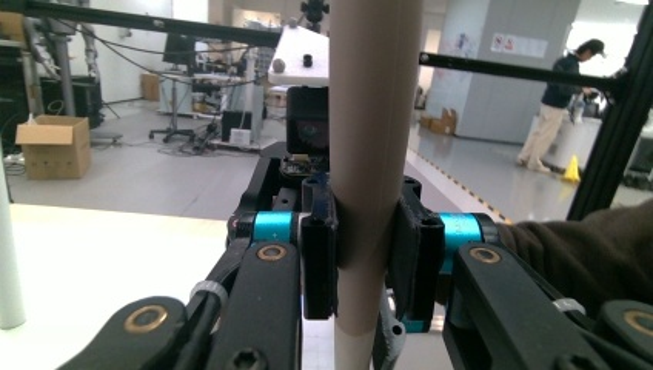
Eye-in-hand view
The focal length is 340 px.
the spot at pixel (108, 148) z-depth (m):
3.0
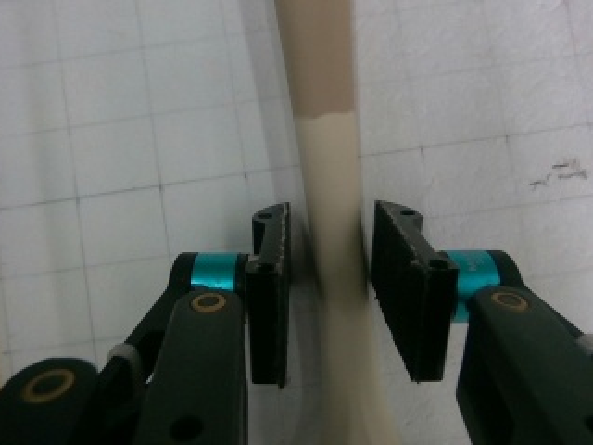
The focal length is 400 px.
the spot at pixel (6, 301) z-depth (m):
0.1
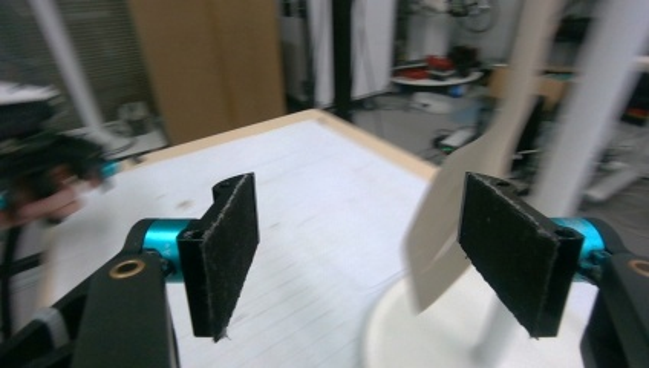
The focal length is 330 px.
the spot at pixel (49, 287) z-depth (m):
0.4
